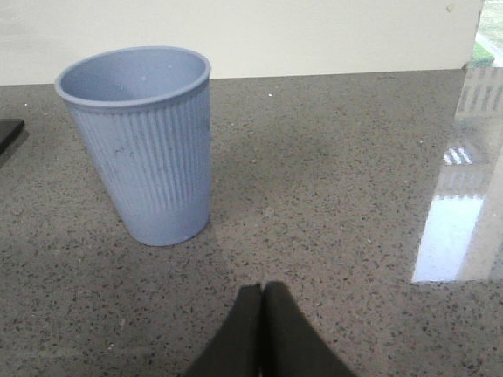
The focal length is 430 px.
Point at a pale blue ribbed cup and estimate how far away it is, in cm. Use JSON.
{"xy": [146, 142], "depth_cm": 21.9}
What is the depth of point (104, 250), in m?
0.278
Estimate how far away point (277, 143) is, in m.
0.380
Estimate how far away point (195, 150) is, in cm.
24.1
